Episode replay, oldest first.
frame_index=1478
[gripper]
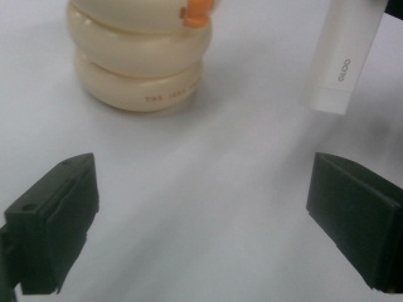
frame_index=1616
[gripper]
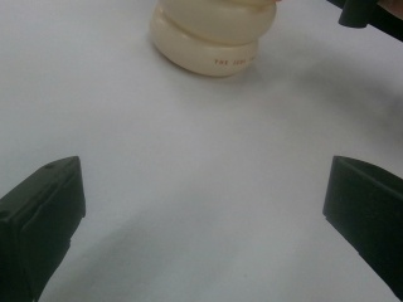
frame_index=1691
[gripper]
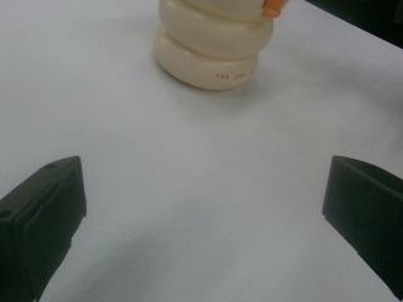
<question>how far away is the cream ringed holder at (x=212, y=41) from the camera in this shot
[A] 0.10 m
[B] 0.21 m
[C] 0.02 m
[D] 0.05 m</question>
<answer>[B]</answer>
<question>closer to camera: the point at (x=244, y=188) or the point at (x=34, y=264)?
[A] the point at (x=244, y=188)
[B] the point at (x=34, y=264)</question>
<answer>[B]</answer>
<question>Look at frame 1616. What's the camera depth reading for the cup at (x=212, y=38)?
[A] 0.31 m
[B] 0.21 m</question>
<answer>[B]</answer>
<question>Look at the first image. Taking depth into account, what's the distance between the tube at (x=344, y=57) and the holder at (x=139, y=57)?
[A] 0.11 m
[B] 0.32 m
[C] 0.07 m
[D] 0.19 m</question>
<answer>[A]</answer>
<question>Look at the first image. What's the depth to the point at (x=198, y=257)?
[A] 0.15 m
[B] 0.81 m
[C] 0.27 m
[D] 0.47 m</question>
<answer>[A]</answer>
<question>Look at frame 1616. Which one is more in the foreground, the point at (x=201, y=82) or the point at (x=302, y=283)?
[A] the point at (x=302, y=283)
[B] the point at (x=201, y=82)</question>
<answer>[A]</answer>
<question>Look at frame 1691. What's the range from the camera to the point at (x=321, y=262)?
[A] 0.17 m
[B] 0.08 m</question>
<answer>[A]</answer>
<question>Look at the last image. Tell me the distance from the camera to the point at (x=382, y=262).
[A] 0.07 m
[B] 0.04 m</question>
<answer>[A]</answer>
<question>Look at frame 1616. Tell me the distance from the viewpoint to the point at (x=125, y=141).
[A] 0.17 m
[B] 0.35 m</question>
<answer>[A]</answer>
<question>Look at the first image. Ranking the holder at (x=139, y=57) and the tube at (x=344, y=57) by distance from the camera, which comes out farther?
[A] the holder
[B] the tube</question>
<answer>[A]</answer>
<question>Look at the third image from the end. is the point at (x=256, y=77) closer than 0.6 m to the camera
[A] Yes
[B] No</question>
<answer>[A]</answer>
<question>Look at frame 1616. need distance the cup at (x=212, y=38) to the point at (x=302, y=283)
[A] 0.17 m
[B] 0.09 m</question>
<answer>[A]</answer>
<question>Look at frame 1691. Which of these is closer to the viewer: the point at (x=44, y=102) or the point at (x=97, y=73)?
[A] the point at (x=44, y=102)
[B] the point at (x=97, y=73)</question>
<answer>[A]</answer>
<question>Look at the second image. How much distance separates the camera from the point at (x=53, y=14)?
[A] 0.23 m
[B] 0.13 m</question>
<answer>[A]</answer>
